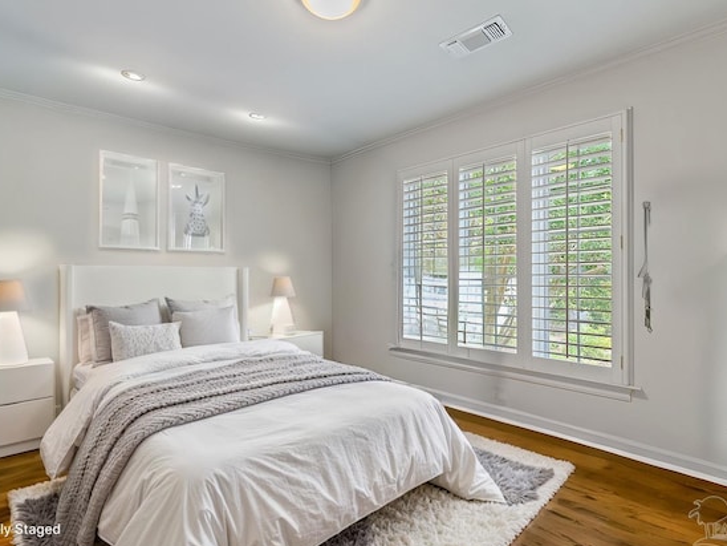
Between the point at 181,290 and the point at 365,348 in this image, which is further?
the point at 365,348

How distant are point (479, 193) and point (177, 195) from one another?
276 cm

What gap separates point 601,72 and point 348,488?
9.92 feet

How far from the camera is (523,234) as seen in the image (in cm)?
320

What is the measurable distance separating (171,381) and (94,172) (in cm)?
226

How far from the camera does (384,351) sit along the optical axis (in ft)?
14.5

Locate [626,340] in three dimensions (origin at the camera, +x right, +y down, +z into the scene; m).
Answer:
(1.69, 0.43, 2.69)

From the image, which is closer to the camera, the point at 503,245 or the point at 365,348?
the point at 503,245

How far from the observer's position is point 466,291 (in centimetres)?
361

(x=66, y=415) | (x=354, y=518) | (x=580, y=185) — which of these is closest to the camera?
(x=354, y=518)

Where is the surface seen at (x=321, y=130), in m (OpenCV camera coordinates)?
(-0.40, -1.38, 4.07)

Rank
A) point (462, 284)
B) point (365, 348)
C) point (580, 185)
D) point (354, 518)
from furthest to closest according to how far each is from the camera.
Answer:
point (365, 348) > point (462, 284) > point (580, 185) > point (354, 518)

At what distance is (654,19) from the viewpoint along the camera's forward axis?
91.9 inches

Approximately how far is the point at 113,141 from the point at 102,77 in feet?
2.63

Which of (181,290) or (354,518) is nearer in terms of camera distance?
(354,518)

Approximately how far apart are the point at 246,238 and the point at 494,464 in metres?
3.13

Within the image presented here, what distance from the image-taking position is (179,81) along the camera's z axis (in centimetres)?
301

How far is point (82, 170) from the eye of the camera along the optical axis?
137 inches

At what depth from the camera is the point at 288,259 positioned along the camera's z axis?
186 inches

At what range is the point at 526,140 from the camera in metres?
3.22

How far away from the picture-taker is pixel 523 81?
10.1 ft

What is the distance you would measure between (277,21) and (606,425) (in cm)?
324

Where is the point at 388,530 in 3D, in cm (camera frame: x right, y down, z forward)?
(11, 117, 190)
